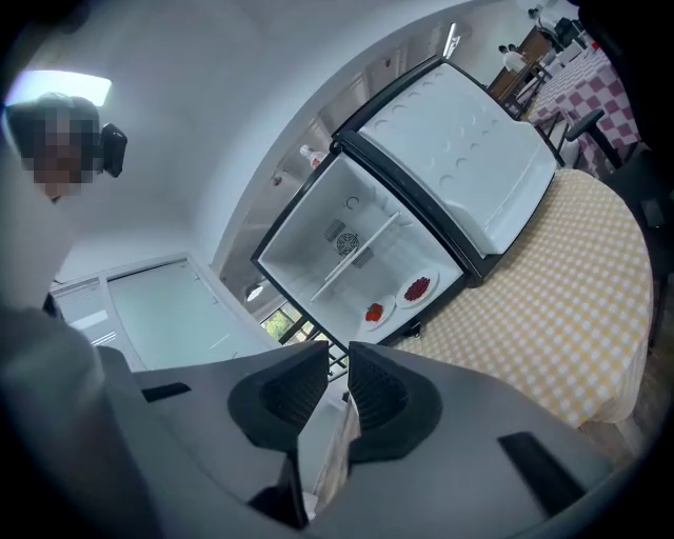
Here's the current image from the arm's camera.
- Work out how far the point at column 457, row 350 is from the camera's viewpoint.
- 0.25 m or so.
- Tell me the distance from the viewpoint to the point at column 292, row 167.
- Around 3.26 m.
- Work out how far the point at column 219, row 243 is from the camera's viewpoint.
- 1.52 m or so.
- What's the camera's distance to the point at column 437, row 147?
- Roughly 0.25 m from the viewpoint.
- What depth does the camera see the point at column 215, row 312 at?
- 1.36 m, roughly.
- Tell which is farther away: the point at column 279, row 196 or the point at column 361, row 135.
- My answer is the point at column 279, row 196.
